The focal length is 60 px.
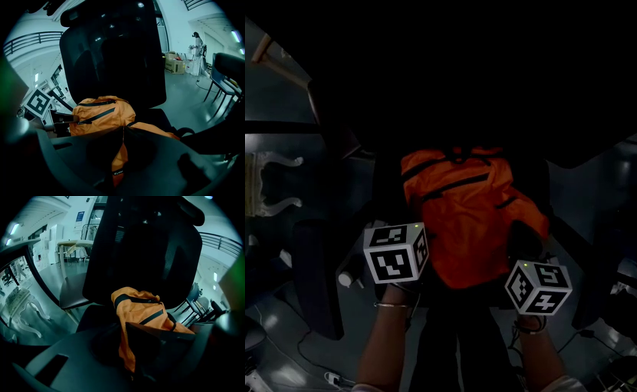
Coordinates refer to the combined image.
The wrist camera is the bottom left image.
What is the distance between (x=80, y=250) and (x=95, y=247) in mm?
2782

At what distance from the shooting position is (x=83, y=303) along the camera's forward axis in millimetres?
234

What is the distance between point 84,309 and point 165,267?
2.734ft

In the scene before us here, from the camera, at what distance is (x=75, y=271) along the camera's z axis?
50.85 inches

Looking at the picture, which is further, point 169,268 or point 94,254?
point 169,268

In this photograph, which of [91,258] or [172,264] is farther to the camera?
[172,264]

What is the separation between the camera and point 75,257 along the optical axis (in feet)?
6.004

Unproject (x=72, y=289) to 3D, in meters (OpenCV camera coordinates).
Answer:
(-0.286, -0.024, 0.279)

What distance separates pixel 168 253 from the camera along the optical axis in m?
0.129

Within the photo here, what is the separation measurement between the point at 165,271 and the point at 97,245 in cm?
21.3

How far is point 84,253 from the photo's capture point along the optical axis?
1.830m

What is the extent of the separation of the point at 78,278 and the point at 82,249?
2430mm

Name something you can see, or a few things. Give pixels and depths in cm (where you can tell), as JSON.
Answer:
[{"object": "black office chair", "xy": [145, 245], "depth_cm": 11.7}, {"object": "orange bag", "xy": [141, 311]}, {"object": "dark side chair", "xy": [72, 294], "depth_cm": 25.6}]

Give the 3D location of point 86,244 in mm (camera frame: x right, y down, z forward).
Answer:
(-285, -401, 340)

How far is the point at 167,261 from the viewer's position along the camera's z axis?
5.68 inches

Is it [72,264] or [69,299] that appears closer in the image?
[69,299]

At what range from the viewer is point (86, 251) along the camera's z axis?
1.865 meters

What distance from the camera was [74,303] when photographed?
0.718 ft
